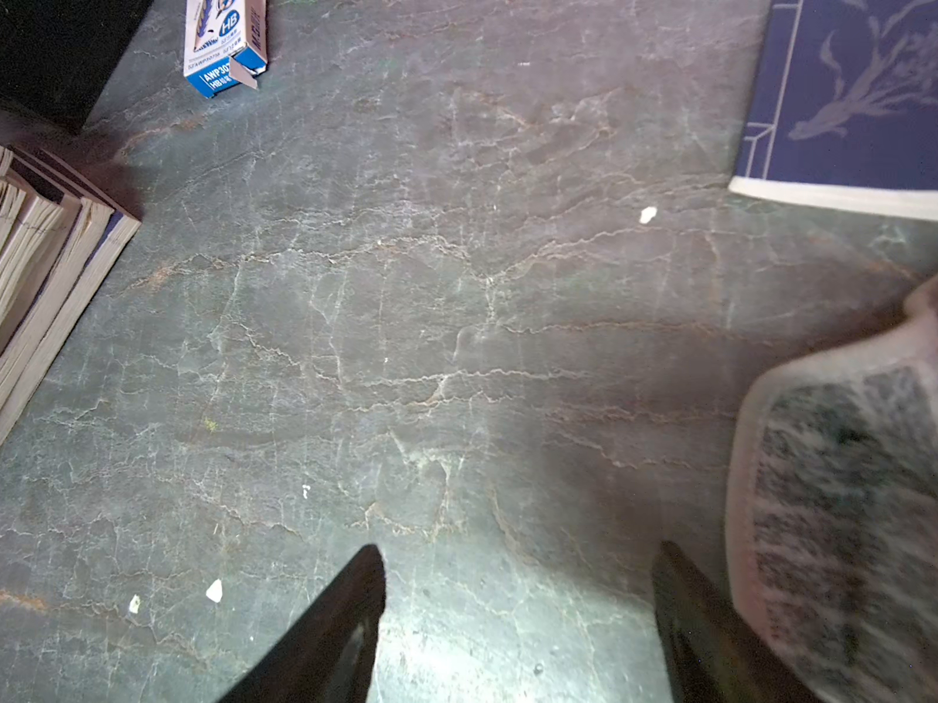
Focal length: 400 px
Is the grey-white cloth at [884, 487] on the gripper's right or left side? Confirmed: right.
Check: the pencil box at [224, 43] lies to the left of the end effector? Yes.
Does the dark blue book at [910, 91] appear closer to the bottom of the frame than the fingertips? No.
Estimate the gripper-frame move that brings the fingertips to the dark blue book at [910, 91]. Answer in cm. Move 12.9 cm right, 10.0 cm up and 9.0 cm forward.
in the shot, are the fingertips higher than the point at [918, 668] Yes.
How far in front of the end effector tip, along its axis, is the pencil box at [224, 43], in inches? 9.0 in forward.
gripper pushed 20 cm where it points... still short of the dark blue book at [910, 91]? No.
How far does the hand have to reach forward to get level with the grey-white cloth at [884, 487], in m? Around 0.023 m to go.
